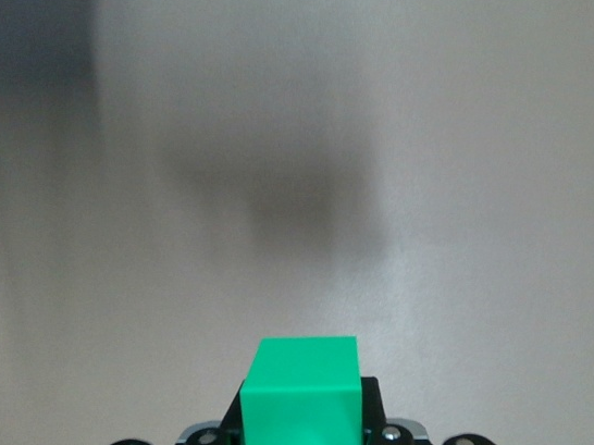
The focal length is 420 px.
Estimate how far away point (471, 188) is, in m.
0.286
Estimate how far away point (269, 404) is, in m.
0.119
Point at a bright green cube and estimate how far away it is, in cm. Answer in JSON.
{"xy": [302, 385], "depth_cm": 12.1}
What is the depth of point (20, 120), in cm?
28.0
